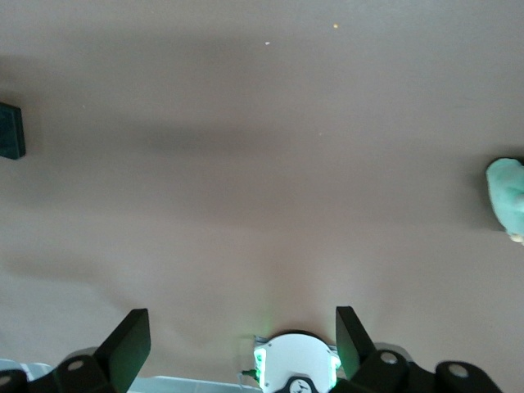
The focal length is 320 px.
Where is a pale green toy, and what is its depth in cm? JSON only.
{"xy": [508, 196], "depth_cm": 39.8}
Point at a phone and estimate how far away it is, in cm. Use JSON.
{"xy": [10, 131], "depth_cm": 46.1}
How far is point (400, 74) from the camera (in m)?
0.394
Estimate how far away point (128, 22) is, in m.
0.389
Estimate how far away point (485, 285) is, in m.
0.557
